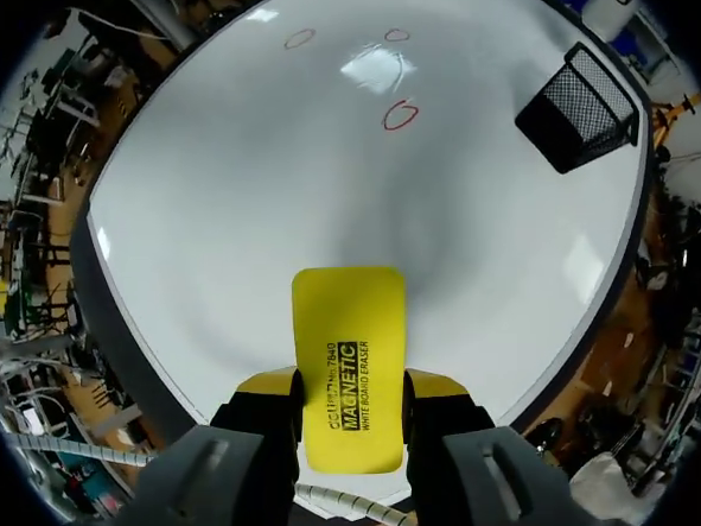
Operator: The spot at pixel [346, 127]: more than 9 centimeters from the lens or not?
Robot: yes
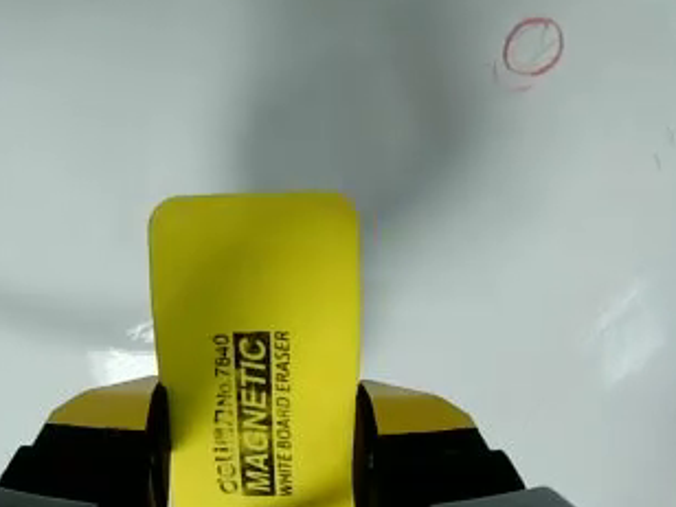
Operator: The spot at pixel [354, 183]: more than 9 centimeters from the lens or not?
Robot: yes
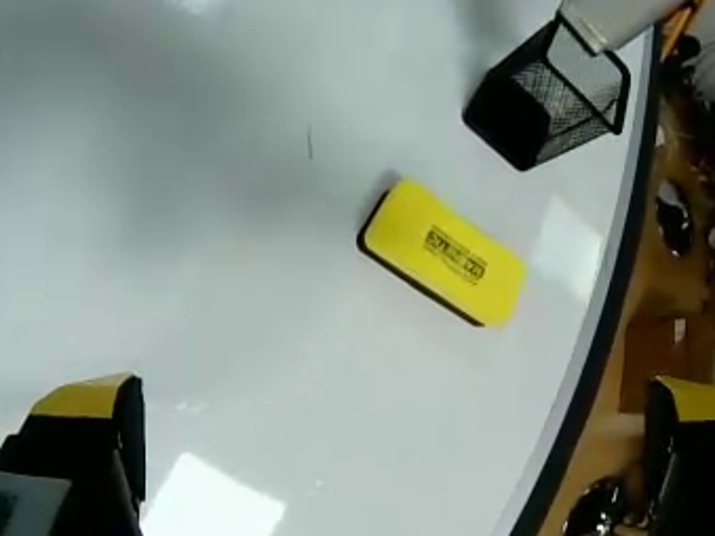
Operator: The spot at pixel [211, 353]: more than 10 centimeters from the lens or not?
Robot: yes
